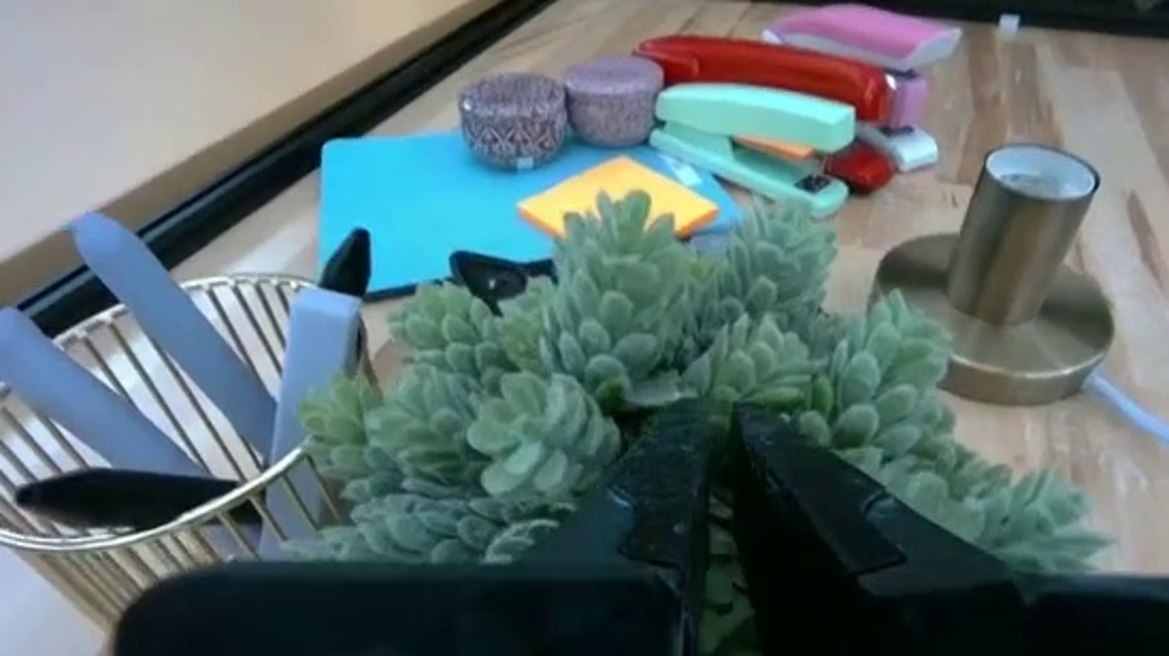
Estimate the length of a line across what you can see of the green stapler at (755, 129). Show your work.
Physical size ≈ 5.4 cm
Opposite edges: (742, 187), (766, 87)
Size in the image = √((766 - 742)² + (187 - 87)²) = 103 px
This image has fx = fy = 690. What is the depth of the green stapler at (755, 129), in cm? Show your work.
Distance = focal length · physical size / size in the image = 690 · 5.4 / 103 = 36.2 cm
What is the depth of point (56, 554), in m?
0.128
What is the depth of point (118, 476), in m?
0.140
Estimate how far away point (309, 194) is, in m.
0.399
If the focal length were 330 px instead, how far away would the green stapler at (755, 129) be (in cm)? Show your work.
Distance = focal length · physical size / size in the image = 330 · 5.4 / 103 = 17.3 cm
